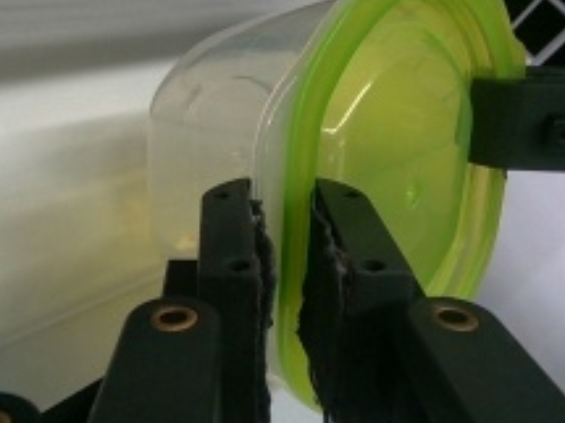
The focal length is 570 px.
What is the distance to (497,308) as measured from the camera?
0.275m

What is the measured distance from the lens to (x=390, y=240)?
0.088 metres

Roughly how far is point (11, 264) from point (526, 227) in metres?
0.275

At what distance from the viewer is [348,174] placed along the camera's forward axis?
142mm

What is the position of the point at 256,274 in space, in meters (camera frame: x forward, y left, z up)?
(0.078, 0.004, -0.009)

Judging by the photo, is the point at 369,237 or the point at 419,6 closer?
the point at 369,237

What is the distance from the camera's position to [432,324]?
72 mm

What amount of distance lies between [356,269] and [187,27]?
0.666 feet

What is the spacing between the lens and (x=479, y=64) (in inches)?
6.49

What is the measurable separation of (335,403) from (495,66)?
0.385ft

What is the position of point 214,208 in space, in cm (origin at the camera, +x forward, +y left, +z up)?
(9.8, 1.2, 0.0)

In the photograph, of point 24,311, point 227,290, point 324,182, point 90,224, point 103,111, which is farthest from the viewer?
point 103,111

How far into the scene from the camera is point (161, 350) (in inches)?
2.54

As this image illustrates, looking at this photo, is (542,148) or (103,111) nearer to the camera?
(542,148)

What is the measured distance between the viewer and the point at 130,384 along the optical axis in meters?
0.059

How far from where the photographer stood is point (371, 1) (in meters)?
0.116

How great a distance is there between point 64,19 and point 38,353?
13.1cm

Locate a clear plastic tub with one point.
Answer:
(222,119)
